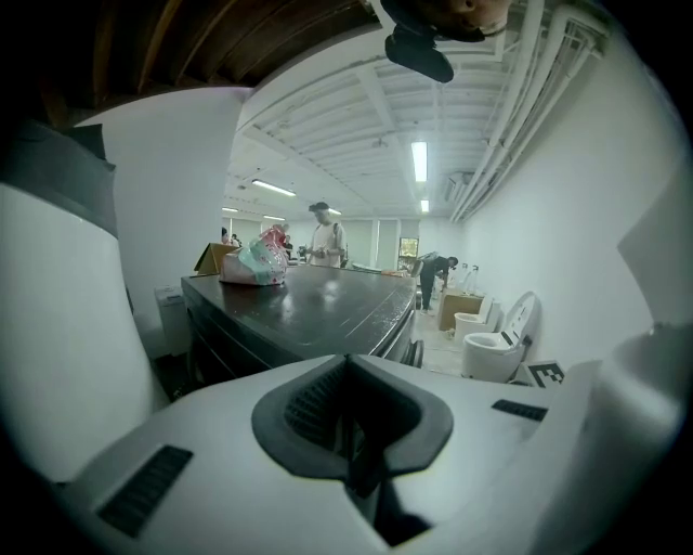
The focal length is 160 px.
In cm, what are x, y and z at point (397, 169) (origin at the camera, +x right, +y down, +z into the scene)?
(108.3, -214.8, 291.9)

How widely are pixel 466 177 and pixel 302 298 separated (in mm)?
3843

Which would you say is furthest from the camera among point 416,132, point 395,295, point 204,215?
point 416,132

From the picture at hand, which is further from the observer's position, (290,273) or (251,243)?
(290,273)

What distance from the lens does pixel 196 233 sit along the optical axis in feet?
3.54

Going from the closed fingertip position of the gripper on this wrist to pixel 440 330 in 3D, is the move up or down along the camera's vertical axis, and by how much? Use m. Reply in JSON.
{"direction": "down", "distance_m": 0.930}

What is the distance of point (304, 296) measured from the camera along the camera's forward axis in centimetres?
28.9

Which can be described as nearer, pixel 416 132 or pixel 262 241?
pixel 262 241

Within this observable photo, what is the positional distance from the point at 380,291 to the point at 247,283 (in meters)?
0.31

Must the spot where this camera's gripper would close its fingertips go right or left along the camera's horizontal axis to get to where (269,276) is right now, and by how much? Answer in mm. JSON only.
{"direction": "left", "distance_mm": 189}

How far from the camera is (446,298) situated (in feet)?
8.21

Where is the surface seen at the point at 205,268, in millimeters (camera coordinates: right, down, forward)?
(-823, -40, 796)

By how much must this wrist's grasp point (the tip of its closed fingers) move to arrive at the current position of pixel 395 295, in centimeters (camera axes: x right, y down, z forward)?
(9.8, -1.1, 22.0)

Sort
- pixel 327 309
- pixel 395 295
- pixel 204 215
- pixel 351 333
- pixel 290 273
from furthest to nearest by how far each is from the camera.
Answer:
pixel 204 215 > pixel 290 273 > pixel 395 295 > pixel 327 309 > pixel 351 333

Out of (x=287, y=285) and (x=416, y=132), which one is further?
(x=416, y=132)

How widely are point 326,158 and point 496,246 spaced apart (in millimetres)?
3538

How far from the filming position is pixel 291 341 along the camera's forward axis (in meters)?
0.15

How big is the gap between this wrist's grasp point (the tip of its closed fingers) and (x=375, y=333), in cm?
5.6

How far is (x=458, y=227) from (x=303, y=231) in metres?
4.66

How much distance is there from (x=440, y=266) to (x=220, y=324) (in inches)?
146.39

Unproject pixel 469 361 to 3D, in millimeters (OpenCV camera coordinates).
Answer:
(1348, 937, 1400)

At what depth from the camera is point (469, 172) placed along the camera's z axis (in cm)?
244.4

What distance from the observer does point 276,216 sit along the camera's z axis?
4553 mm

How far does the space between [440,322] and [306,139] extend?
377.7cm

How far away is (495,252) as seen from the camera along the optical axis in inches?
92.03

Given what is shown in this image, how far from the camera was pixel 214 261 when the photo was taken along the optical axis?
2.511 ft

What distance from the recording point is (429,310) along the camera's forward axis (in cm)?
344.8
